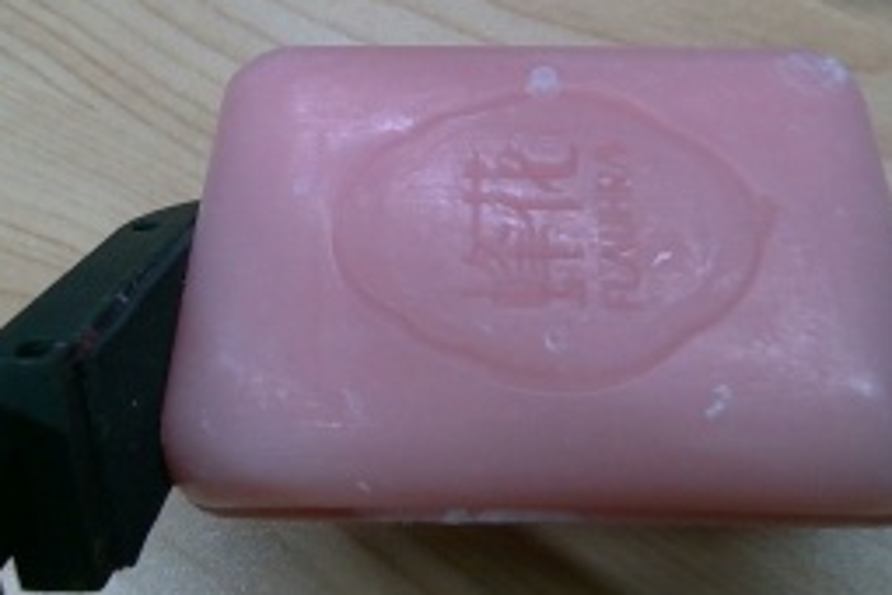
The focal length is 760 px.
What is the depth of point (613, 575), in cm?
10.1
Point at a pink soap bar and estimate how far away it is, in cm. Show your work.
Pixel: (550, 295)
Opposite edges: (552, 50), (552, 516)
Span in the image = 516 − 50 = 466 px
Real span ≈ 4.7 cm
Distance from the camera = focal length × real span / span in the image = 760 × 4.7 / 466 = 7.7 cm
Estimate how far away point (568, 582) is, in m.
0.101
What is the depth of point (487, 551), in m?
0.103
